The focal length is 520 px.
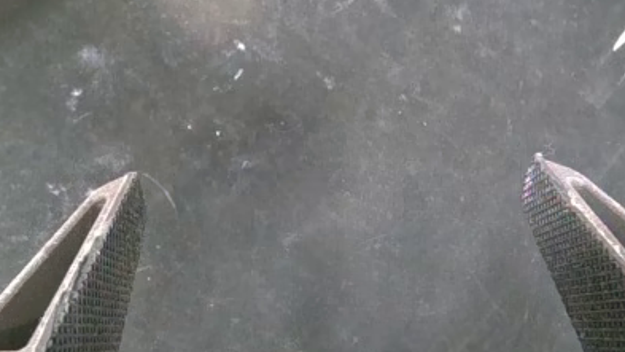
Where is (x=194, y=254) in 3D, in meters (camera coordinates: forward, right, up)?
(0.245, -0.057, -0.038)

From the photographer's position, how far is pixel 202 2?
0.905 ft

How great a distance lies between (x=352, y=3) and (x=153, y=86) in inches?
4.75

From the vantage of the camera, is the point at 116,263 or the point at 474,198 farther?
the point at 474,198

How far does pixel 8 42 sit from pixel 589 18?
0.333 meters

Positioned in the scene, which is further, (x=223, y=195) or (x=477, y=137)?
(x=477, y=137)

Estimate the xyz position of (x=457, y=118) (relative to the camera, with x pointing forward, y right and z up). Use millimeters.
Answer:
(293, 81, 32)

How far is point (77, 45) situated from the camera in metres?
0.256

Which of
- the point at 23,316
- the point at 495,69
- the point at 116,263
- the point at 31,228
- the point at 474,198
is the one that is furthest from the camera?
the point at 495,69

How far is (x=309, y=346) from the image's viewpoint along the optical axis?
24.7 cm

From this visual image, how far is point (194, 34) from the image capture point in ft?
0.888

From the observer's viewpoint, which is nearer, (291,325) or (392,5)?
(291,325)

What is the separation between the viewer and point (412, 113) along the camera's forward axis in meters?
0.288

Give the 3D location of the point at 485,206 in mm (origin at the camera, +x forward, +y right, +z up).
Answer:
(285, 95, -17)

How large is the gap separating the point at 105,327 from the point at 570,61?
31.5cm

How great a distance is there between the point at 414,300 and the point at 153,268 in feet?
0.432

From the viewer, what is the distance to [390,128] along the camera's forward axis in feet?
0.929

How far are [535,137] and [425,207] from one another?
8.2cm

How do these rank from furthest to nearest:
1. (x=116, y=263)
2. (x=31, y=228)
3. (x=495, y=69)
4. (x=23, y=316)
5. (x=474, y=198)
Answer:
(x=495, y=69)
(x=474, y=198)
(x=31, y=228)
(x=116, y=263)
(x=23, y=316)

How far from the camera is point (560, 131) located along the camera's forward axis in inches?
12.05

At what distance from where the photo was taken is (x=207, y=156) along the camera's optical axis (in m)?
0.258

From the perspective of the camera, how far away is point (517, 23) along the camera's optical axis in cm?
31.7

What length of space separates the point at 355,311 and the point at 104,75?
0.173 metres
